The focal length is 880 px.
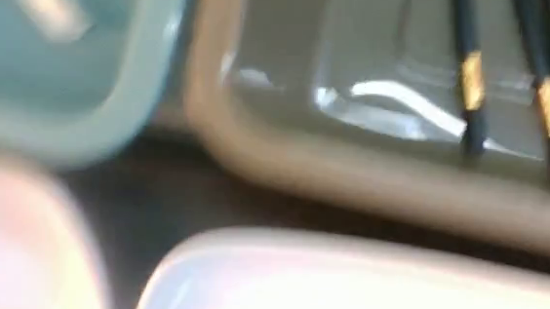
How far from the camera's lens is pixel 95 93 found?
37.2 centimetres

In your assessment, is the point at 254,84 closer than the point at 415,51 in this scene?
Yes

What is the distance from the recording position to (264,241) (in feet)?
1.124

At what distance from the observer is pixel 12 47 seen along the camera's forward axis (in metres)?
0.380

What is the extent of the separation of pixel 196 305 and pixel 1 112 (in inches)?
4.44

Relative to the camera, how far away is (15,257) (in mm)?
368

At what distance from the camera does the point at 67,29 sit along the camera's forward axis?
14.83 inches

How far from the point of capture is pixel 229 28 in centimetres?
28.2

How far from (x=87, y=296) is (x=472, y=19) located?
0.190 meters

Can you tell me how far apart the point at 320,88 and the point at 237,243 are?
7.4 cm

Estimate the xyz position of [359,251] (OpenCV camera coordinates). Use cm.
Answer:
(3.3, 3.8, 34.4)

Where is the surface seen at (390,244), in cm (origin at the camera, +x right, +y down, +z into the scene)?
(4.6, 3.6, 35.2)

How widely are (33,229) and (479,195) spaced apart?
0.603 ft

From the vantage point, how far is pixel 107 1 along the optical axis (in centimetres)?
37.8

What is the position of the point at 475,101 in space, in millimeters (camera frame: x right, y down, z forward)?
(81, -21, 358)

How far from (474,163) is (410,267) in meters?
0.049

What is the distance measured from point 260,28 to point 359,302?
0.391 feet

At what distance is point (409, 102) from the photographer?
0.361m

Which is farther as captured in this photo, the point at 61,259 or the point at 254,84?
the point at 61,259

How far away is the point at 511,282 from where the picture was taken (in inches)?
13.35
